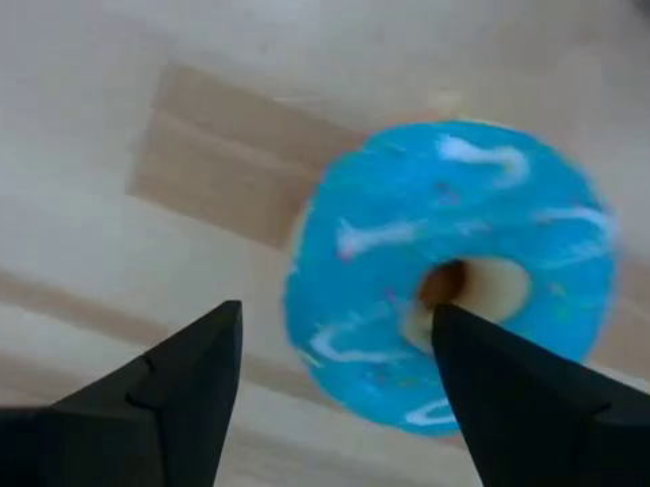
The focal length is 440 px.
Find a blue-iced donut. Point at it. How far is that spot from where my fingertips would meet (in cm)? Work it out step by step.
Where the fingertips would meet: pixel (341, 320), depth ≈ 10.9 cm
Blue-iced donut: pixel (452, 190), depth ≈ 9.4 cm
Ahead = object depth - fingertip depth = 9.4 - 10.9 = -1.5 cm
Right of the fingertips ≈ 2.2 cm
Down from the fingertips ≈ -3.0 cm
Total distance = √(ahead² + right² + down²) = √((-1.5)² + 2.2² + (-3.0)²) = 4.0 cm
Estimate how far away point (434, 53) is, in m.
0.115
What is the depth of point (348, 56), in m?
0.114
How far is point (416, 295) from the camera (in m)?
0.101
